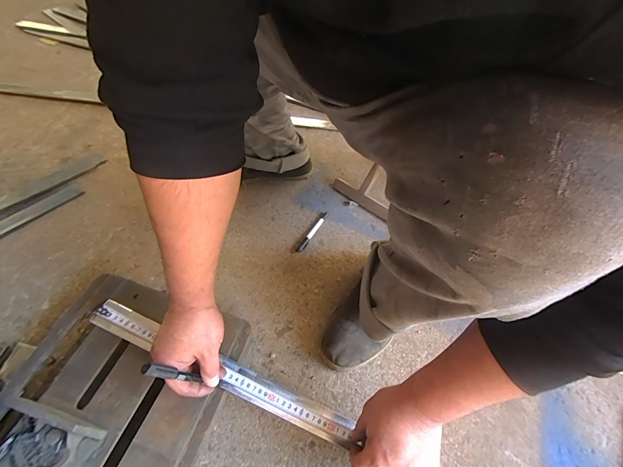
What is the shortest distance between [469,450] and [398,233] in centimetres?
43.6

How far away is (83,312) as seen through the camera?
50.7 cm

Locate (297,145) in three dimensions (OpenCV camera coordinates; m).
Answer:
(-0.033, -0.206, 0.710)

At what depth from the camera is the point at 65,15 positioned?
4.214 ft

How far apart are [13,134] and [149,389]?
84.2cm

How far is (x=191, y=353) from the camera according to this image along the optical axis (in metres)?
0.375

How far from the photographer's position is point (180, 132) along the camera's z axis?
0.263 m

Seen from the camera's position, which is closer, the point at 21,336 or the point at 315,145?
the point at 21,336

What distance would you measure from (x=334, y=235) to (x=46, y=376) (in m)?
0.580

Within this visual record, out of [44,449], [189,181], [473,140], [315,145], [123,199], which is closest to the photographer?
[473,140]

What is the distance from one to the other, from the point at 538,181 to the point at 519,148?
0.020 m

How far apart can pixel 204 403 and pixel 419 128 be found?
453 mm

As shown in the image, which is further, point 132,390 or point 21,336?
point 21,336

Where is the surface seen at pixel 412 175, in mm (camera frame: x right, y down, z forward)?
(83, -47, 248)

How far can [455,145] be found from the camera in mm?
201

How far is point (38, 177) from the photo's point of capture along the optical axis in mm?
738

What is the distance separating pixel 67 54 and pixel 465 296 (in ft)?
4.847

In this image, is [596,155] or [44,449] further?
[44,449]

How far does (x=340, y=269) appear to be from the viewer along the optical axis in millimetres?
657

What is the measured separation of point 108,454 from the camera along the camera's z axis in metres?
0.399

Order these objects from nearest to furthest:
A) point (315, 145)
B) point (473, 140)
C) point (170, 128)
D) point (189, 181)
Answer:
point (473, 140) → point (170, 128) → point (189, 181) → point (315, 145)

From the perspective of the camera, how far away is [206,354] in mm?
379

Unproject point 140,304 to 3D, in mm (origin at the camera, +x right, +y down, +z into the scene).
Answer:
(-299, 124, 531)
